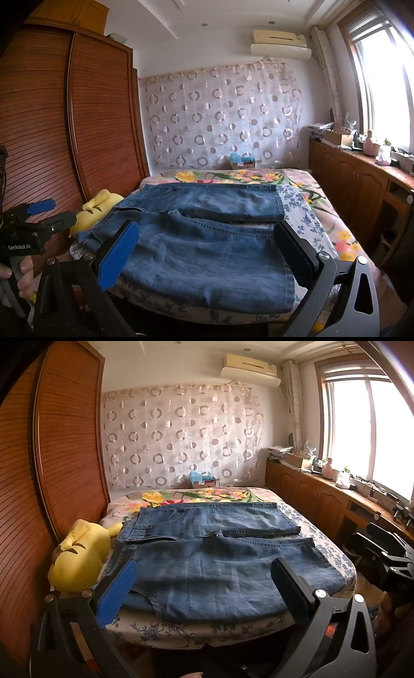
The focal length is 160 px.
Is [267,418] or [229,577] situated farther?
[267,418]

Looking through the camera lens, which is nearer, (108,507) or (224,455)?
(108,507)

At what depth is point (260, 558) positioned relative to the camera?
32.7 cm

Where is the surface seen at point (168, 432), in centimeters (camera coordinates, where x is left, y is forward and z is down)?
(43.2, 179.6, -104.6)

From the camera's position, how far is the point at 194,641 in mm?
200

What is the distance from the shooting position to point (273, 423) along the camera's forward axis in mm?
1897

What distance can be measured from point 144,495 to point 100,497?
1.257 ft

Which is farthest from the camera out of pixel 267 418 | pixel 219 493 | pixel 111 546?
pixel 267 418

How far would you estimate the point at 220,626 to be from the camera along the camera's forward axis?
20.8 centimetres

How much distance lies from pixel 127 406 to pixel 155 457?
81.6 centimetres

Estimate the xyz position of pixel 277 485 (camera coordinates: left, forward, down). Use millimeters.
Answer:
(-1000, 1986, -415)

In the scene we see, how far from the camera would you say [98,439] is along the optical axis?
93.9 centimetres

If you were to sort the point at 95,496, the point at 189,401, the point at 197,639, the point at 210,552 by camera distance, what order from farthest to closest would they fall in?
the point at 189,401 → the point at 95,496 → the point at 210,552 → the point at 197,639

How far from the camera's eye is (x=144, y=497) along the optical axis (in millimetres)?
1264

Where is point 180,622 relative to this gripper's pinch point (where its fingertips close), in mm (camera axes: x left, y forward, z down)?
(35, 80, 132)

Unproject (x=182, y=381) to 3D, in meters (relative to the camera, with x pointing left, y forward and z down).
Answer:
(0.258, 1.493, -1.700)

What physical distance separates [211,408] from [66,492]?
1.87 meters

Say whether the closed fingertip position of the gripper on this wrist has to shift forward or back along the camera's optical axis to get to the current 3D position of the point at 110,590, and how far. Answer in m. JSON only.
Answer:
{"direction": "back", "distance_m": 0.059}

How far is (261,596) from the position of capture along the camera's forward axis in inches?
9.36

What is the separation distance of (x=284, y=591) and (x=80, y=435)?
1159 mm

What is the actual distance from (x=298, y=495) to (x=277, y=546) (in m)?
1.57

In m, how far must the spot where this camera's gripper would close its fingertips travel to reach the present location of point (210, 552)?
0.21

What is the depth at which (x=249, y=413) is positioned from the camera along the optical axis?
1802mm

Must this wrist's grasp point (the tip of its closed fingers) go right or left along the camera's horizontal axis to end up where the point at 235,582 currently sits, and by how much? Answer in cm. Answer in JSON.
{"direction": "right", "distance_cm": 5.8}

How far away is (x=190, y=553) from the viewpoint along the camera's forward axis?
0.34 metres

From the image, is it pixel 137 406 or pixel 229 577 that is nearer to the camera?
pixel 229 577

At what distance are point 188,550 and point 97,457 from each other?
1.11m
